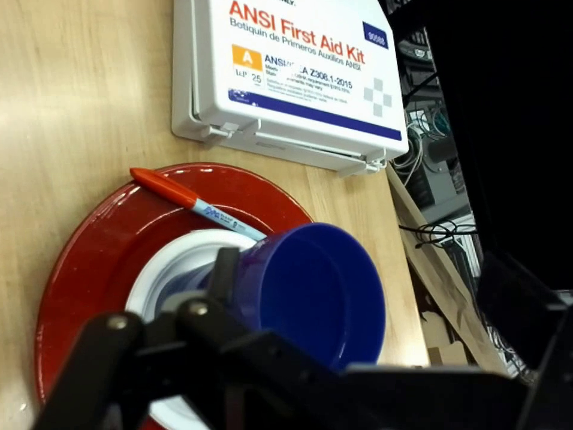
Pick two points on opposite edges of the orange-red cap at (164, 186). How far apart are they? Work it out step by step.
Physical size ≈ 5.2 cm
Edge pixels: (130, 168), (195, 203)
Apparent size = √((195 − 130)² + (203 − 168)²) = 74 px
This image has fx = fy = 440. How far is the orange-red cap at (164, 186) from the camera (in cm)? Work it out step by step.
Distance = focal length × physical size ÷ apparent size = 440 × 5.2 ÷ 74 = 30.9 cm
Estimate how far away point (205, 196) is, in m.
0.345
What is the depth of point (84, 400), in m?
0.082
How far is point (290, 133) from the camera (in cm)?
36.2
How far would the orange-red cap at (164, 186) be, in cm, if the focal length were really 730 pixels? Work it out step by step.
Distance = focal length × physical size ÷ apparent size = 730 × 5.2 ÷ 74 = 51.3 cm
